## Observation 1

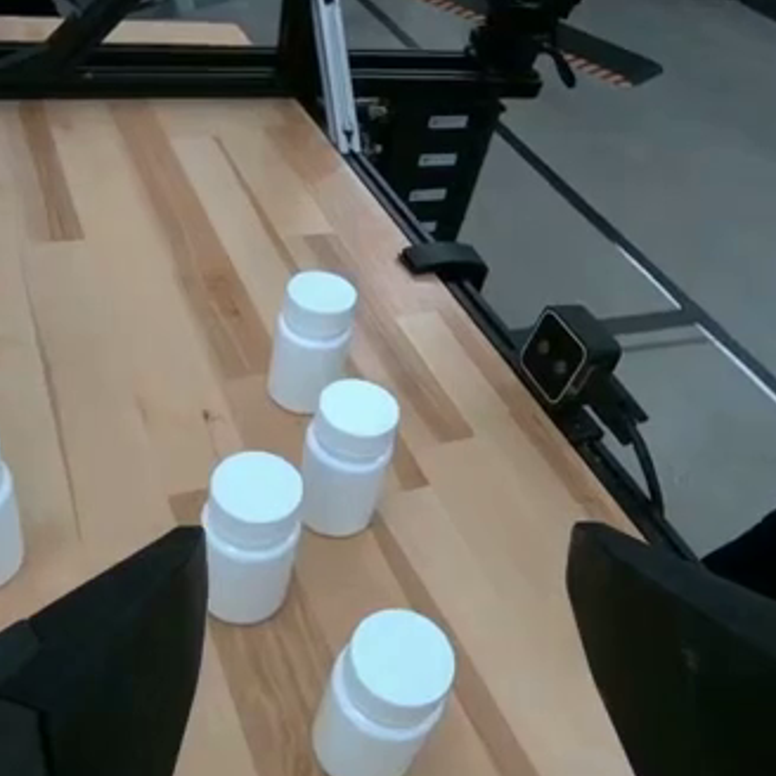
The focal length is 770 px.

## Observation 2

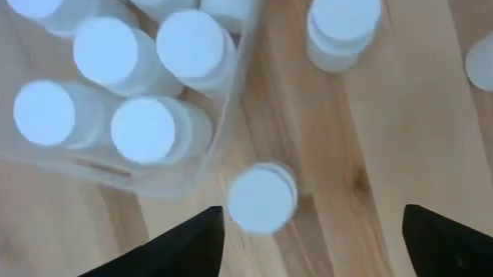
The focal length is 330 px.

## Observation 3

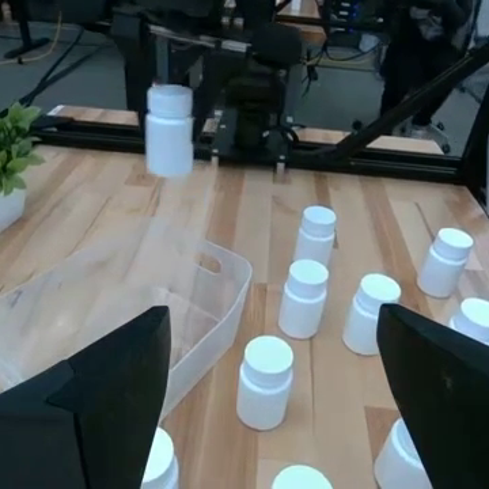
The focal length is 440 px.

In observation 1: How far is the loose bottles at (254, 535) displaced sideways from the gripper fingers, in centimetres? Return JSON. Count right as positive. {"right_cm": -3.8}
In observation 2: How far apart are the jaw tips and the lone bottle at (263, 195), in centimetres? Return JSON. {"answer_cm": 7.0}
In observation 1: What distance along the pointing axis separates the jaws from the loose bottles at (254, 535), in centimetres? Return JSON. {"answer_cm": 16.1}
